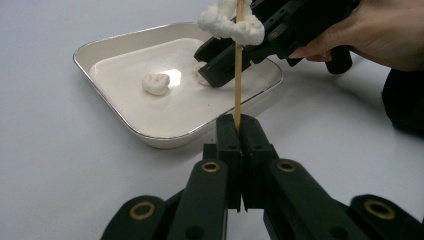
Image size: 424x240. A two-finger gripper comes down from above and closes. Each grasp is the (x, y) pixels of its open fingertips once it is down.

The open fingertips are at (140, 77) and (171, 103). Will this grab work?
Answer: Yes

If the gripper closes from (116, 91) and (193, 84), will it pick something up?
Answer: Yes

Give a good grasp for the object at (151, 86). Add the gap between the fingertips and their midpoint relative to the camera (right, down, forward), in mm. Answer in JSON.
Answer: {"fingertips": [[133, 86], [180, 93]], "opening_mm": 42, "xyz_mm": [-49, -27, 190]}

